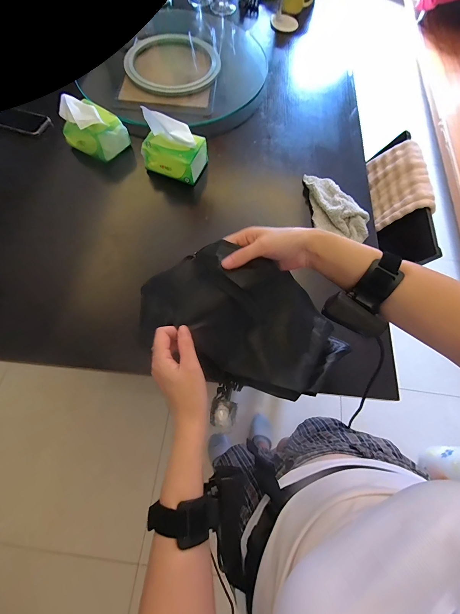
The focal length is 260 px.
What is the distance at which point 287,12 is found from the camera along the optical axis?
3.316 ft

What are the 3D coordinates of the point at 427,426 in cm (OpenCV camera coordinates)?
(102.2, 61.8, 134.8)

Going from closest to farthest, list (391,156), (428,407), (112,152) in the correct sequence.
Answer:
(112,152) → (391,156) → (428,407)

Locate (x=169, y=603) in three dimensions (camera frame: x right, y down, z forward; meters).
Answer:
(-0.053, 0.259, 0.228)

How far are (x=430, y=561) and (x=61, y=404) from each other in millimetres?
1809

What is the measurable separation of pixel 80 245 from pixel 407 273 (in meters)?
1.042

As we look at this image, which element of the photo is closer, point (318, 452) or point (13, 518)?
point (318, 452)

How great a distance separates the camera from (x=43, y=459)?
134.2cm

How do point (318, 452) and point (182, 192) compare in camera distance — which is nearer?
point (318, 452)

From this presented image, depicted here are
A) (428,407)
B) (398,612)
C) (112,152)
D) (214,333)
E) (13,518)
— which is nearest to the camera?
(398,612)

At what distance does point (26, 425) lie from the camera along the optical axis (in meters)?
1.367

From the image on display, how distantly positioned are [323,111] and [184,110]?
432 mm

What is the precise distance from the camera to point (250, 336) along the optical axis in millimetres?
407

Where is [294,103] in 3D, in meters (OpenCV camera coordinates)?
(0.205, -0.645, 0.824)

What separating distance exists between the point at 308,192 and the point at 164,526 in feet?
2.339

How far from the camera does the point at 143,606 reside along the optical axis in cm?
22.5

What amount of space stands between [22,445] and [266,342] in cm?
155.7

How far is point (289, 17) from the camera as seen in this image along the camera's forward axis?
1.006 m

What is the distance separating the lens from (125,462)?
163.1 centimetres

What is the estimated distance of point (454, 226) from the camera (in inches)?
69.25

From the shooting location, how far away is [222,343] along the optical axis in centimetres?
40.0

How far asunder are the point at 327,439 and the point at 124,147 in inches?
32.44

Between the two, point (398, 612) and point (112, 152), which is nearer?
point (398, 612)
